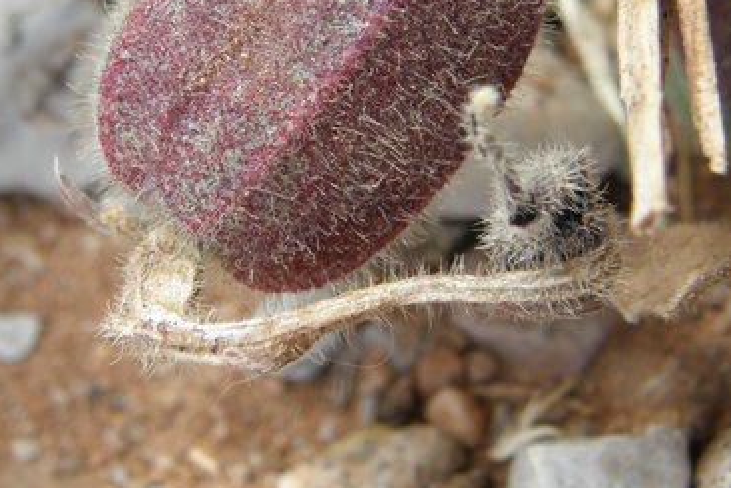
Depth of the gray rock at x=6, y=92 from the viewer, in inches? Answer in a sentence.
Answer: I'd say 7 inches.
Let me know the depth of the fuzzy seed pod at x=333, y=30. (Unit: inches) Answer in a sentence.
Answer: The camera is 5 inches from the fuzzy seed pod at x=333, y=30.
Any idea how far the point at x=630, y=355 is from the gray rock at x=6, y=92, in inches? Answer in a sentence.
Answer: That's roughly 2 inches.
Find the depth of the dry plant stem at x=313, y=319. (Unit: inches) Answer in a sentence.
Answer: The depth is 5 inches.
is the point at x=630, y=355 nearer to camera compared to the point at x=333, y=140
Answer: no
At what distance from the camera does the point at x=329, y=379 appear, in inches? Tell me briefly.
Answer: Maybe 6 inches.
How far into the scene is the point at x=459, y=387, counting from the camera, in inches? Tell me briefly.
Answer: Approximately 6 inches.
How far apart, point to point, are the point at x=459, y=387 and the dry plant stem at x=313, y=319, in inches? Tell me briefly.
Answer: 1 inch or so.
